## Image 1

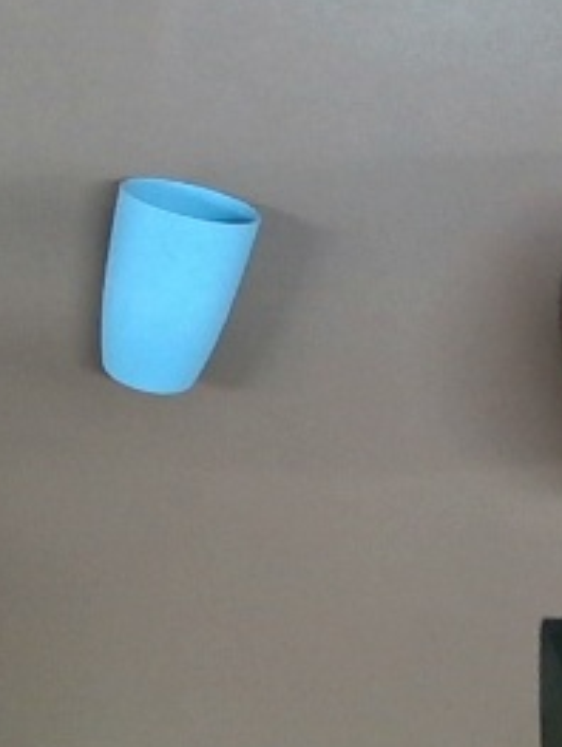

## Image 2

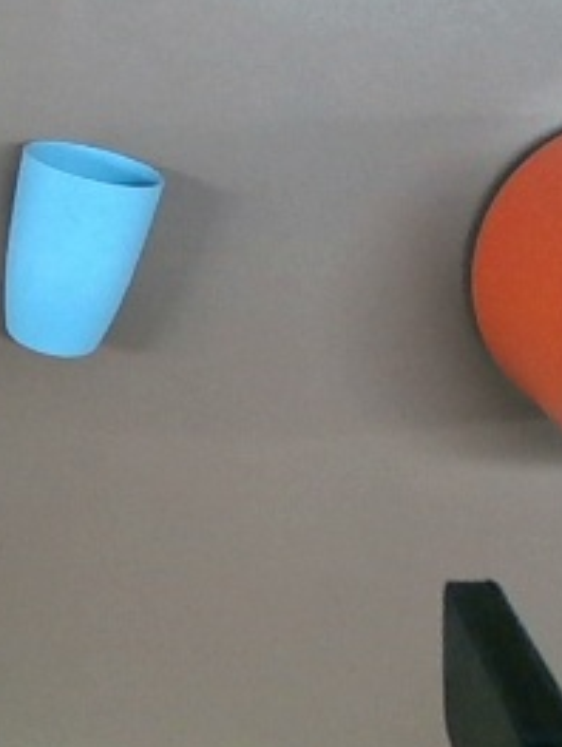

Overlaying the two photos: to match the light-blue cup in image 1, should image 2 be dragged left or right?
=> Right
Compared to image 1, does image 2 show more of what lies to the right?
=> Yes
